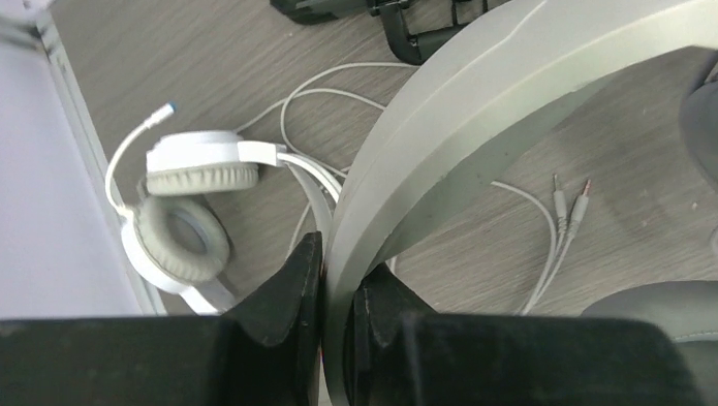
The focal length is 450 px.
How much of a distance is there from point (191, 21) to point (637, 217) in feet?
1.548

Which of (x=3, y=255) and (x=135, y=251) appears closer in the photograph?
(x=135, y=251)

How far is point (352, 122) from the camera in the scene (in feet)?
1.386

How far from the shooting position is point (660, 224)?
344 millimetres

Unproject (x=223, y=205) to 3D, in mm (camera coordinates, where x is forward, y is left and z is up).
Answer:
(476, 146, -2)

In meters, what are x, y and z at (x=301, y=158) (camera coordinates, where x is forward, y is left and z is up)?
(0.408, 0.053, 0.041)

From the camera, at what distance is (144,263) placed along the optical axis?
1.277 ft

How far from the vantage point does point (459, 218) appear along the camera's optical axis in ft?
1.285

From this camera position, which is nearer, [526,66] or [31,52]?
[526,66]

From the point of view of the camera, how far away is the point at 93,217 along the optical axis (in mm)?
578

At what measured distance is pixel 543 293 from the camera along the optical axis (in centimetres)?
37.3

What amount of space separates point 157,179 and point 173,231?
2.16 inches

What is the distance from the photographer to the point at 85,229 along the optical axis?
55.9 centimetres

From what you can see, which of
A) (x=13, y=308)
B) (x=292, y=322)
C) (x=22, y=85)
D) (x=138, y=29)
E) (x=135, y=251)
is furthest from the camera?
(x=22, y=85)

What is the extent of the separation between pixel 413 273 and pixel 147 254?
9.35 inches

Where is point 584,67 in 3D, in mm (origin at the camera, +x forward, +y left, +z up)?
(77, -38, 23)

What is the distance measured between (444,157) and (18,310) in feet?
1.746

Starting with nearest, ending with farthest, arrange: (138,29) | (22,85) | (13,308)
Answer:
(13,308), (138,29), (22,85)

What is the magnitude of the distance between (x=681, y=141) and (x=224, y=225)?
0.415m

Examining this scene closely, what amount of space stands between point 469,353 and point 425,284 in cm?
37.8

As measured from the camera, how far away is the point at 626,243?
35.2 centimetres

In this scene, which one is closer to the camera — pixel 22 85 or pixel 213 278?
pixel 213 278

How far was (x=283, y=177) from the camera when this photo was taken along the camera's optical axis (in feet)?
1.476
